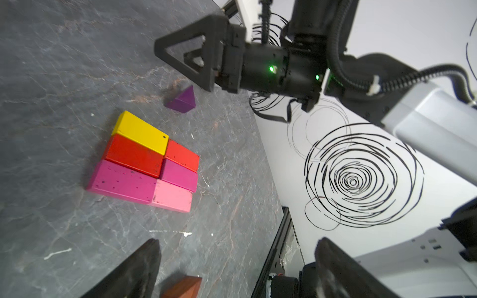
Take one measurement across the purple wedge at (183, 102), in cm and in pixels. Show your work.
Real size ≈ 2.9 cm
Edge pixels: (178, 95), (189, 110)
Apparent size = √((189 − 178)² + (110 − 95)²) = 19 px
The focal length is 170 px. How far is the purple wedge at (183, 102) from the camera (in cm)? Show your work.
Depth = focal length × real size / apparent size = 170 × 2.9 / 19 = 25.9 cm
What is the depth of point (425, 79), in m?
0.16
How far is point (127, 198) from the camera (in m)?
0.18
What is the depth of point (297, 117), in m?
0.59
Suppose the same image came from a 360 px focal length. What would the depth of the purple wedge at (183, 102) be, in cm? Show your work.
Depth = focal length × real size / apparent size = 360 × 2.9 / 19 = 54.9 cm
